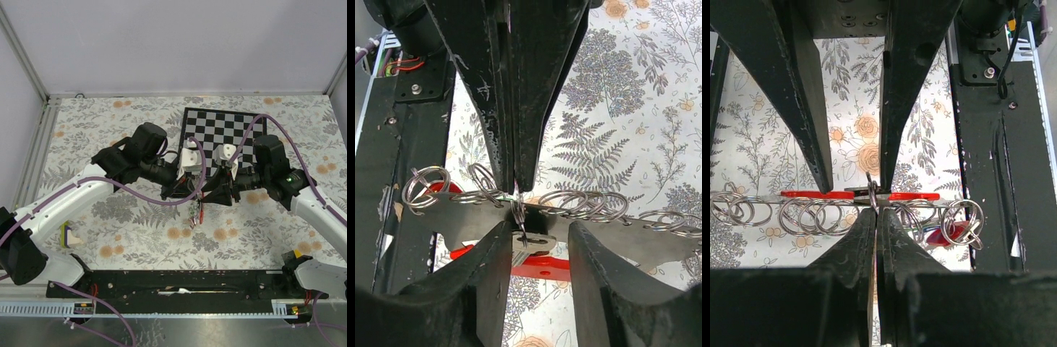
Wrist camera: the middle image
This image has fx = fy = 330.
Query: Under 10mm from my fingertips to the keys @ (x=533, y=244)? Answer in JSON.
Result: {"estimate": false}
